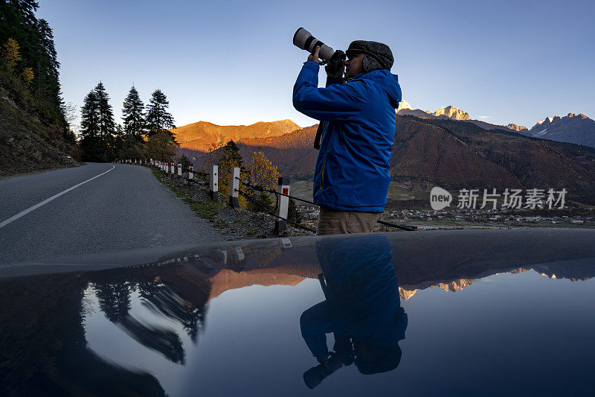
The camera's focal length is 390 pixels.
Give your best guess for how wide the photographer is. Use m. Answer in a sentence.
In reality, the photographer is 0.47 m wide.
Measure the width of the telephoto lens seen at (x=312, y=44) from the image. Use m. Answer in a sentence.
From the image, the width of the telephoto lens seen at (x=312, y=44) is estimated at 0.08 m.
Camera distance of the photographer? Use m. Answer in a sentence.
The photographer lies at roughly 1.81 m from the camera.
